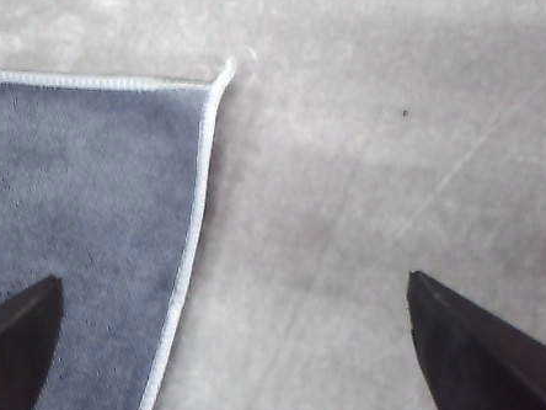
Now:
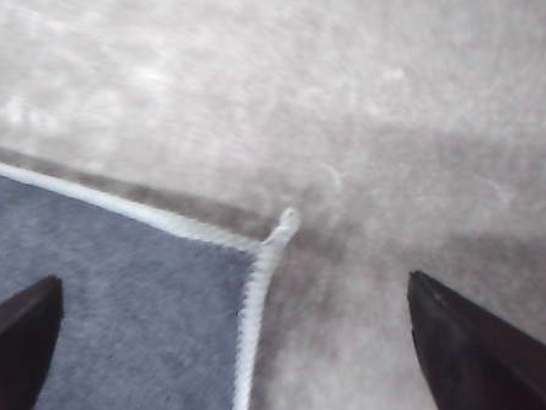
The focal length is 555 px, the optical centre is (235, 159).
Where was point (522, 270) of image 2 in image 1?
[361, 84]
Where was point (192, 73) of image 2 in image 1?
out of view
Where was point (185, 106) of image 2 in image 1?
[138, 20]
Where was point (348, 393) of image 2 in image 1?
[268, 169]
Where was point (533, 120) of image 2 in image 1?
[363, 9]
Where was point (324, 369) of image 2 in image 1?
[252, 160]
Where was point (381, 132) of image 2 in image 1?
[280, 23]
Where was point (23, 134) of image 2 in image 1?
out of view
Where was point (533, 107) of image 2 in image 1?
[363, 2]
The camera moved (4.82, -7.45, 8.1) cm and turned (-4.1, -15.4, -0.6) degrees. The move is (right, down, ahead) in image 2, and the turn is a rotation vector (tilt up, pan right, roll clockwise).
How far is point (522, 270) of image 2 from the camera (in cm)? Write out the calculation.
Match in image 1: (361, 84)
Lens distortion: small
Corrected for the turn = (361, 84) rotated by (4.1, 15.4, 0.6) degrees = (537, 35)
Shift in y = 35 - 270 = -235 px
Pixels from centre = 35 - 159 = -124 px
Depth = (focal length × move down - pixels from centre × move ahead) / shift = (555 × (-7.45) - (-124) × 8.1) / (-235) = (-4134.75 - (-1004.4)) / (-235) = -3130.35 / (-235) = 13.3 cm
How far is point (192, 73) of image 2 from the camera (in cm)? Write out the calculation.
Match in image 1: out of view, so can't triangulate
Depth by eye ≈ 21.2 cm
